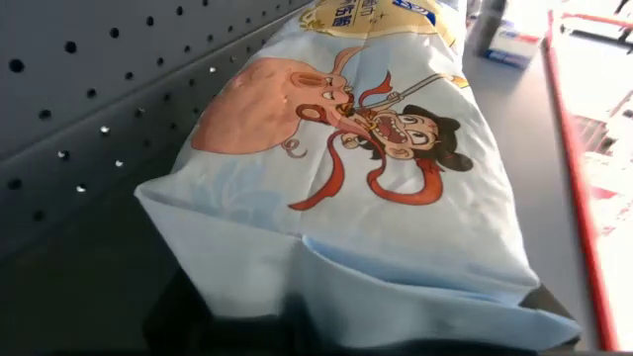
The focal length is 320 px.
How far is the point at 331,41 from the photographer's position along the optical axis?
9.5 centimetres

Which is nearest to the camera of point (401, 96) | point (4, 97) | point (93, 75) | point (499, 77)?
point (401, 96)

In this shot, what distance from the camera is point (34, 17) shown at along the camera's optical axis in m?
0.14

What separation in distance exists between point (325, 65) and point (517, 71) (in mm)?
441

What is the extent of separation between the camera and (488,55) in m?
0.44

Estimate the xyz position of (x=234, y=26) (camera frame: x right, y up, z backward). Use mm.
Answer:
(-69, 132, -267)

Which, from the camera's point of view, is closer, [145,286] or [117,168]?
[145,286]

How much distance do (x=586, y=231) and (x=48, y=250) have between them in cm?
33.2

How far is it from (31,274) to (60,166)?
0.190ft

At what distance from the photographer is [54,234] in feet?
0.60

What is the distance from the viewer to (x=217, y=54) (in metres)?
0.26

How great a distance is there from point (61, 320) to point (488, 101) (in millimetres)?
403

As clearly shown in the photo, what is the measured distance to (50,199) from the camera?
0.18 m

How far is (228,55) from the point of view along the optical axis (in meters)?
0.27

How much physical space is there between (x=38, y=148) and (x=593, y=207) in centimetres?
36.2

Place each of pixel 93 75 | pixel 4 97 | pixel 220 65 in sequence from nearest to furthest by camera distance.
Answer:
pixel 4 97 → pixel 93 75 → pixel 220 65

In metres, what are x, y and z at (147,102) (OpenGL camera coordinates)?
(-0.113, 0.055, -0.213)

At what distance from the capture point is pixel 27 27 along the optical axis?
0.471 feet

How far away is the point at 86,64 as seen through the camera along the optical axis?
17.1 cm

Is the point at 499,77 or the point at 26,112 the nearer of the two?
the point at 26,112

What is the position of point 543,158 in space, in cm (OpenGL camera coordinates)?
(19.8, 2.2, -28.1)

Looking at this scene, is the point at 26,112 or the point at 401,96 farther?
the point at 26,112

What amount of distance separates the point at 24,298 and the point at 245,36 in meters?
0.24
